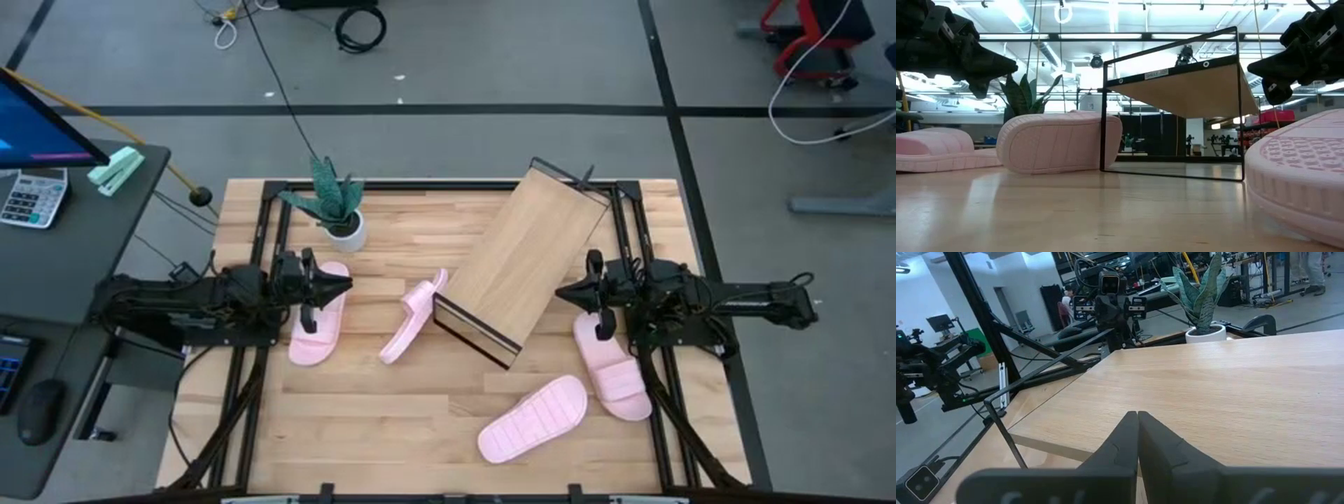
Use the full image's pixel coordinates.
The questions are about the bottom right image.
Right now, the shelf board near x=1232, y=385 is 9.7 cm from the gripper tips.
